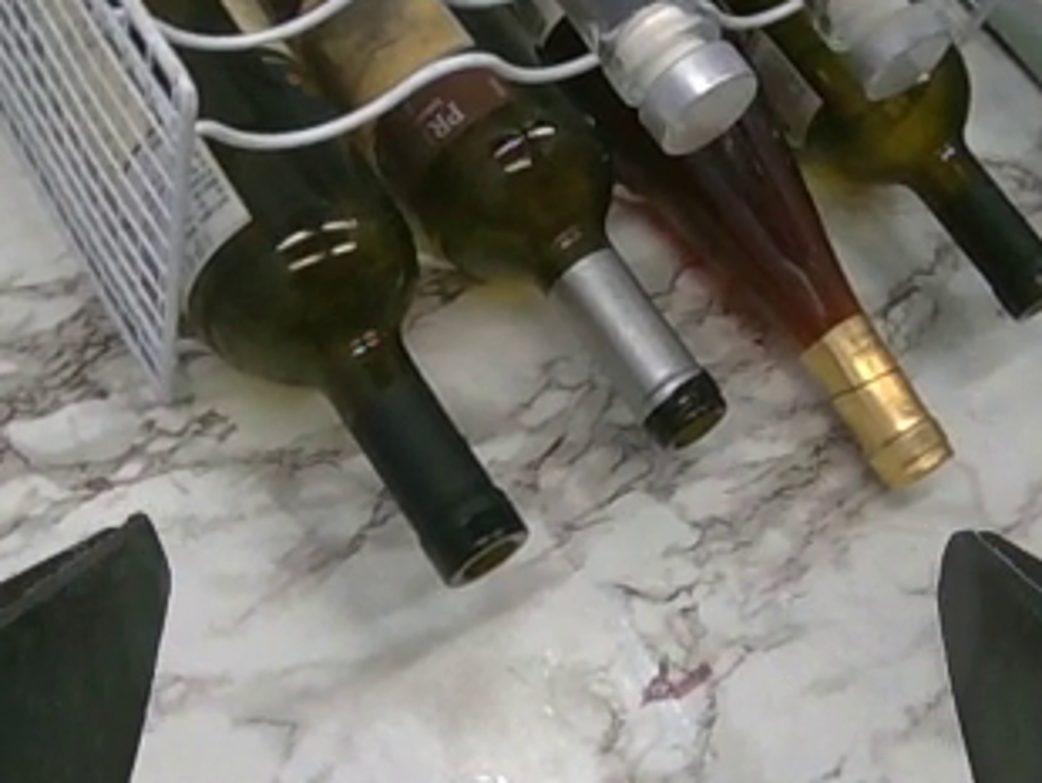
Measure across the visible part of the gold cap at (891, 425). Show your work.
True size ≈ 6.2 cm
Opposite edges: (831, 336), (925, 475)
Apparent size = √((925 - 831)² + (475 - 336)²) = 168 px
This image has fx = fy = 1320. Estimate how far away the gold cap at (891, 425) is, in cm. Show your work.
Distance = focal length · true size / apparent size = 1320 · 6.2 / 168 = 48.7 cm
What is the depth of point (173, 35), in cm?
37.6
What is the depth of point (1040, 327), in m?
0.585
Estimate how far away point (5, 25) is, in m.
0.418
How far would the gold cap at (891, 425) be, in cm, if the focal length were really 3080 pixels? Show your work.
Distance = focal length · true size / apparent size = 3080 · 6.2 / 168 = 113.7 cm
